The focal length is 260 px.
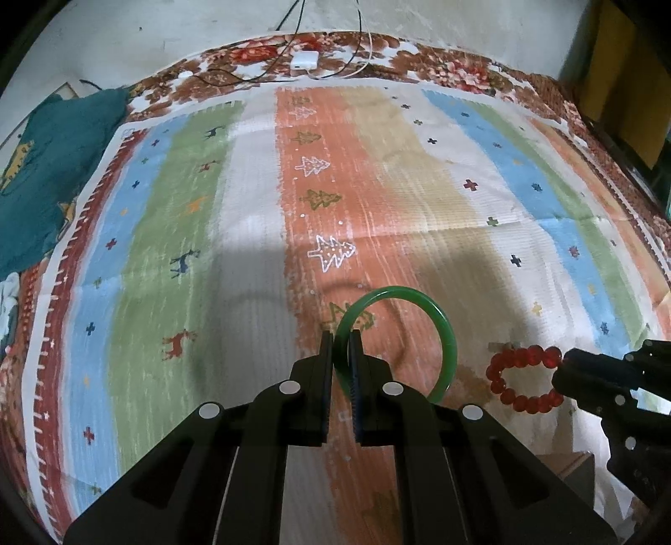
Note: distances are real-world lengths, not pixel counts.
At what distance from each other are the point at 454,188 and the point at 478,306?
15.8 cm

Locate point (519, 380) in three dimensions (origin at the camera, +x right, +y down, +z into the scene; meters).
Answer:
(0.157, 0.090, 0.173)

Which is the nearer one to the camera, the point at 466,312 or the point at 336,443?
the point at 336,443

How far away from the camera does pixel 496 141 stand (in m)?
0.368

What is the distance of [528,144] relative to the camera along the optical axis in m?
0.393

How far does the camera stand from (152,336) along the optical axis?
0.587 ft

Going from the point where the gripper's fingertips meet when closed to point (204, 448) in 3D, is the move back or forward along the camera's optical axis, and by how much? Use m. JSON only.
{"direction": "back", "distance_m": 0.081}

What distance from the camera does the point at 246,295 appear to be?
0.205 meters

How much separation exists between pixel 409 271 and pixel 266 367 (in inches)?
5.70

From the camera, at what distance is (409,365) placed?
0.182 meters

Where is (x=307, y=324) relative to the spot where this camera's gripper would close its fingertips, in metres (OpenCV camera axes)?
(-0.025, 0.002, 0.066)

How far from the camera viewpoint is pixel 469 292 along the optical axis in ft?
0.706

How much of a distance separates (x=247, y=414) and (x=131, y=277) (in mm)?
242

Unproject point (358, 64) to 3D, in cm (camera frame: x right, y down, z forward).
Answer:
(4.8, -55.1, 49.9)

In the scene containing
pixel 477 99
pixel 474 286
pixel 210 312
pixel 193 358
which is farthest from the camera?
pixel 477 99

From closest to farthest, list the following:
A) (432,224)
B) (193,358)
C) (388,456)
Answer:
(388,456)
(193,358)
(432,224)

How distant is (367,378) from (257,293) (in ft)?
0.474

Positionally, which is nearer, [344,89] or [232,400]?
[232,400]

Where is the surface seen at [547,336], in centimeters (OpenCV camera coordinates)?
(20.8, 5.9, 19.1)

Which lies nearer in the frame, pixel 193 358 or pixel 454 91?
pixel 193 358

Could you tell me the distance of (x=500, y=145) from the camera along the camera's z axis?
0.361m

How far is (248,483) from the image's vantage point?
4.1cm

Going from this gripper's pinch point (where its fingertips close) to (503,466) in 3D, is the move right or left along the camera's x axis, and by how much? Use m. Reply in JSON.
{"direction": "right", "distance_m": 0.044}

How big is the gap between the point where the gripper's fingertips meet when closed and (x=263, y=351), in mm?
80

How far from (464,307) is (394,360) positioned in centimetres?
8.1

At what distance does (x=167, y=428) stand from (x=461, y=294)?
0.275 metres

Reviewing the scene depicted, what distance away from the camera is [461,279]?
0.222 meters
